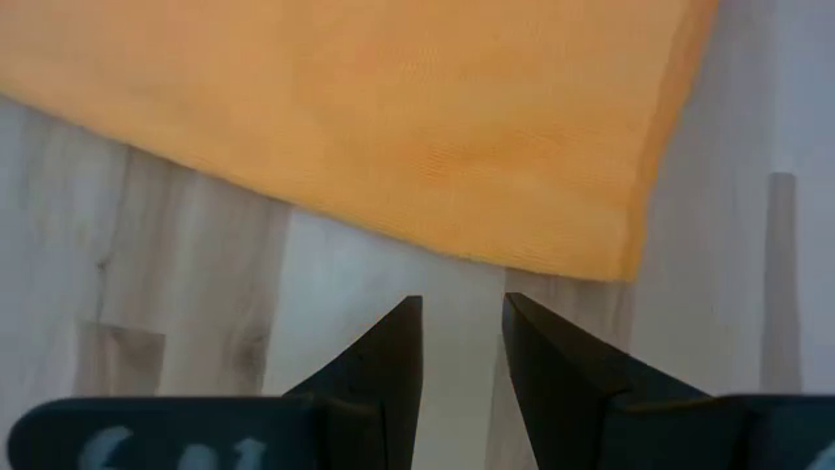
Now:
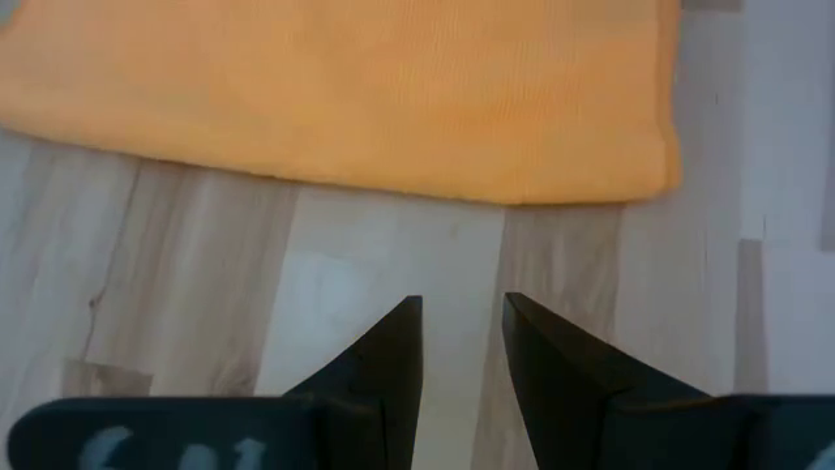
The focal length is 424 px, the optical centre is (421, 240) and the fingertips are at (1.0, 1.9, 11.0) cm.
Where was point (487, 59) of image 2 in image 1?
out of view
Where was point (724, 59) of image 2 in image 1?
out of view
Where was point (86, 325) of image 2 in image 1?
[97, 285]
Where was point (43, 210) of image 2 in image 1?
[43, 177]
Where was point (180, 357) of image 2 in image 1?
[192, 320]
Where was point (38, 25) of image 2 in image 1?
out of view
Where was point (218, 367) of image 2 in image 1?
[232, 326]
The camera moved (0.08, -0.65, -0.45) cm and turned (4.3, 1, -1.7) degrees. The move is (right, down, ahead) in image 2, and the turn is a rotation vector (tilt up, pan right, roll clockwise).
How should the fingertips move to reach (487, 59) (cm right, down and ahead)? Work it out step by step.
Same point in image 1: out of view, so can't triangulate
Estimated depth ≈ 18.6 cm
Right of the camera = (x − centre x) × depth / focal length = (487 − 421) × 18.6 / 424 = 2.9 cm
Down from the camera = (y − centre y) × depth / focal length = (59 − 240) × 18.6 / 424 = -7.9 cm
From the fingertips = (right, down, depth) − fingertips = (2.9, -7.9, 18.6) − (1.0, 1.9, 11.0) = (1.9, -9.8, 7.6) cm
Between the fingers? no
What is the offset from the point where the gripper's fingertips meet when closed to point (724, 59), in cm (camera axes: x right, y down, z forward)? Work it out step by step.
Same point in image 1: out of view, so can't triangulate
Estimated depth ≈ 17.9 cm
Right of the camera ≈ 13.0 cm
Down from the camera ≈ -7.7 cm
From the fingertips = (right, down, depth) − fingertips = (13.0, -7.7, 17.9) − (1.0, 1.9, 11.0) = (12.0, -9.6, 6.9) cm
Between the fingers? no
